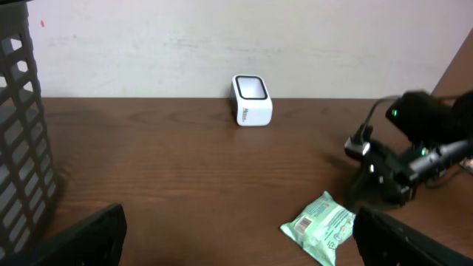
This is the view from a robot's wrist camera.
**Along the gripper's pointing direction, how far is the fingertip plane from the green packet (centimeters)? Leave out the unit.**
18.0

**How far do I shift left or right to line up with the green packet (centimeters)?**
right by 11.9

